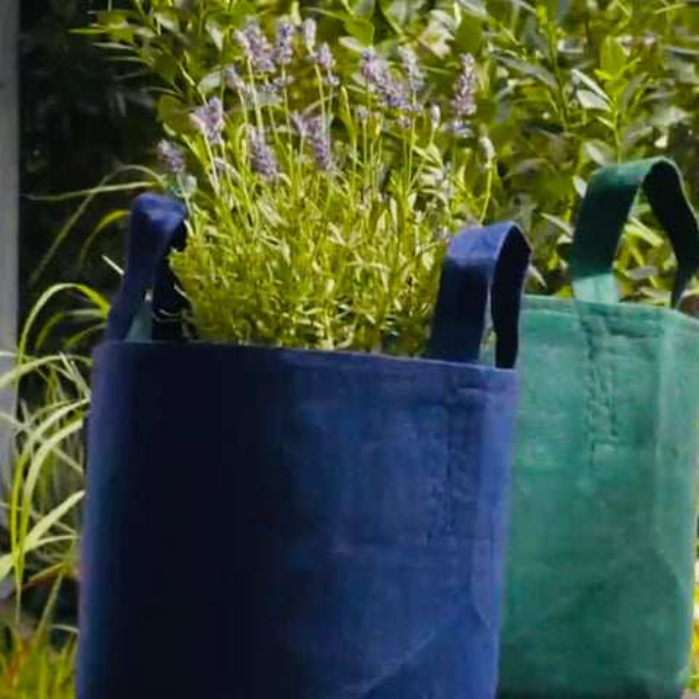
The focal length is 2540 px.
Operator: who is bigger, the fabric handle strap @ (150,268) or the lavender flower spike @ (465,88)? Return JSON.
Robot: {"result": "fabric handle strap"}
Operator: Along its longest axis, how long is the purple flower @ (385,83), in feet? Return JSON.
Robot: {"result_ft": 0.2}
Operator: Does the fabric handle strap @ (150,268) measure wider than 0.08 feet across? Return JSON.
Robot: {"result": true}
